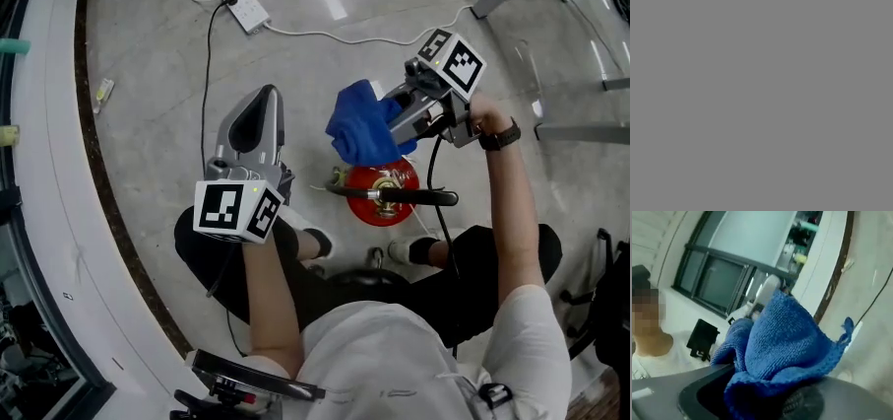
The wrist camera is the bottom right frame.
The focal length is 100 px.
- From where this photo was taken, how far away is the surface at x=690, y=272?
- Its depth is about 1.66 m.
- How far off is the surface at x=792, y=274 from whoever took this picture?
- The surface at x=792, y=274 sits about 1.34 m away.
- Tell me the distance from the viewpoint to the surface at x=804, y=290.
- 1.05 m from the camera.
- Give me the range from the camera to the surface at x=674, y=284.
- 1.72 m from the camera.
- Please tell me the depth of the surface at x=830, y=242 as seen from the camera.
- Somewhere near 0.92 m.
